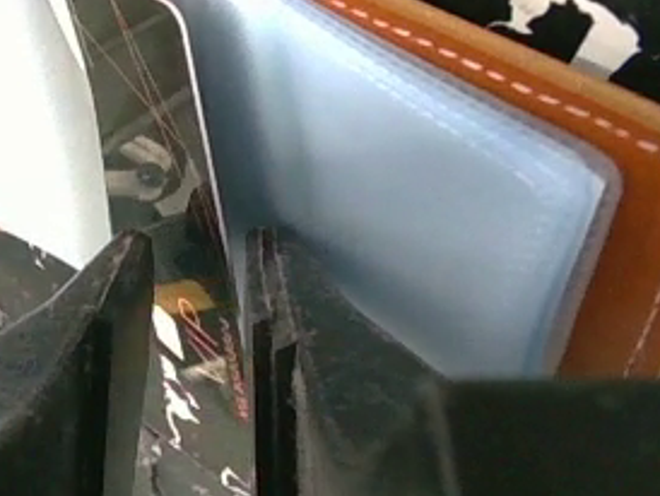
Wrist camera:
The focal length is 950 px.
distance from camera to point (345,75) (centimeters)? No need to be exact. Close to 11 cm.
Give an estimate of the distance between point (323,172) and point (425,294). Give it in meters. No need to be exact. Around 0.02 m.
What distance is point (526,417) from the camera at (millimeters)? I'd estimate 36 mm.
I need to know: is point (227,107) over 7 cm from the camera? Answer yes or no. Yes
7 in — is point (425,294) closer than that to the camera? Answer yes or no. Yes
